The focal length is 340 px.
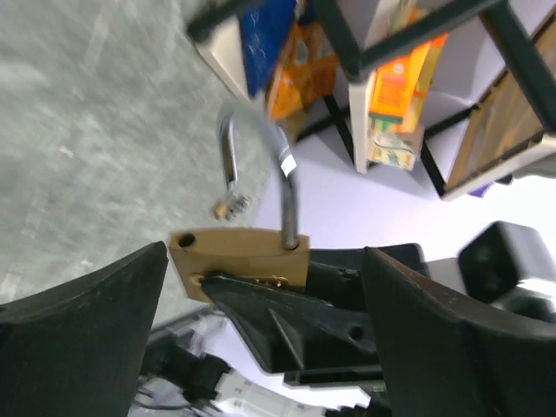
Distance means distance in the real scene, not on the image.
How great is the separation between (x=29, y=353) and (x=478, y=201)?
0.88 m

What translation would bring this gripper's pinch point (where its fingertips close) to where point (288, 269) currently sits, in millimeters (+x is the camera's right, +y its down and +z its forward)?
(12, 10, 12)

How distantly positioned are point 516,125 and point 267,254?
0.45 m

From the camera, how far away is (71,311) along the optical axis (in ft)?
0.26

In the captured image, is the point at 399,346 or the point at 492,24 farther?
the point at 492,24

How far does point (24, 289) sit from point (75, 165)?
0.434 ft

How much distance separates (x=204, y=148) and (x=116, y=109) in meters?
0.20

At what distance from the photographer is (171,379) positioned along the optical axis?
2.088ft

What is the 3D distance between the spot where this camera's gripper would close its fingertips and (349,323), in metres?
0.06

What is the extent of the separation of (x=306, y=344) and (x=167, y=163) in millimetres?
359

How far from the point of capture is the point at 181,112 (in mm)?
462

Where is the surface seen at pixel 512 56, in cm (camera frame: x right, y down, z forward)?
(24.2, -15.9, 34.5)

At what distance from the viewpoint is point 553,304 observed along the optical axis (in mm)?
157

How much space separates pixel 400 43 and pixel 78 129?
0.34 meters

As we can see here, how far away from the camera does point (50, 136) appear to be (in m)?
0.30

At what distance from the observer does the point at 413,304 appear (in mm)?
92

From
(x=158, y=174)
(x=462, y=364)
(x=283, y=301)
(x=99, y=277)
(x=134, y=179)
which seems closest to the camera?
(x=462, y=364)

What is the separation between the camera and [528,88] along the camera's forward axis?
342mm

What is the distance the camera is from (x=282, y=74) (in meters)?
0.59

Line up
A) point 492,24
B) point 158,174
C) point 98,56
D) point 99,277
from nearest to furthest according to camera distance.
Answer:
point 99,277 → point 98,56 → point 492,24 → point 158,174

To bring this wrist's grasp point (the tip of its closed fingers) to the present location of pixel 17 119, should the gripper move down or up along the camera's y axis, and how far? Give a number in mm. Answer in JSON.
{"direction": "up", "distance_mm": 92}

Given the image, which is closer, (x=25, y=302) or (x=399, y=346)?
(x=25, y=302)

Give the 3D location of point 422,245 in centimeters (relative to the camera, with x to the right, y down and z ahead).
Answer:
(34.6, 8.2, 80.3)

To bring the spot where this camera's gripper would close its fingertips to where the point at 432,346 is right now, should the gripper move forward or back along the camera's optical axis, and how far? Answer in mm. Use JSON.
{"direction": "back", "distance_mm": 69}

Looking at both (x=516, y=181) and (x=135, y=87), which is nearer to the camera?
(x=135, y=87)

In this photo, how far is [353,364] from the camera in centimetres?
17.9

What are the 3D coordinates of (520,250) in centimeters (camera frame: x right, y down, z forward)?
(12.2, 2.0, 16.9)
